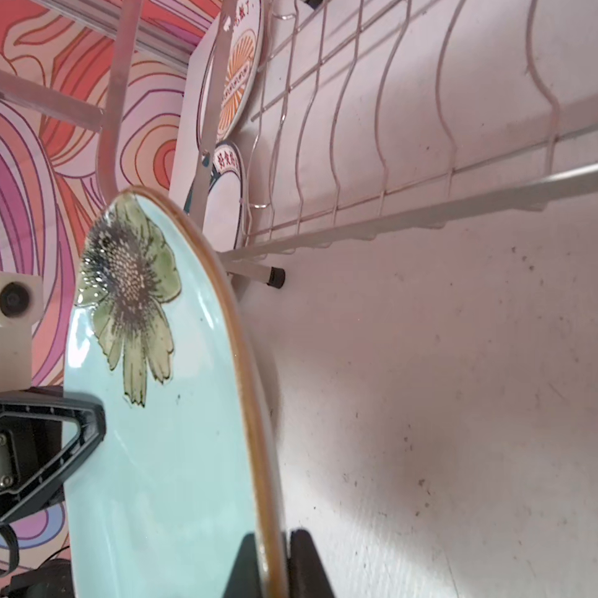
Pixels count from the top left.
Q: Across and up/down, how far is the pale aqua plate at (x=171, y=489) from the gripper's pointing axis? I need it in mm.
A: Left by 36 mm / down by 41 mm
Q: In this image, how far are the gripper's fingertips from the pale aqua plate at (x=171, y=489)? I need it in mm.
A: Around 77 mm
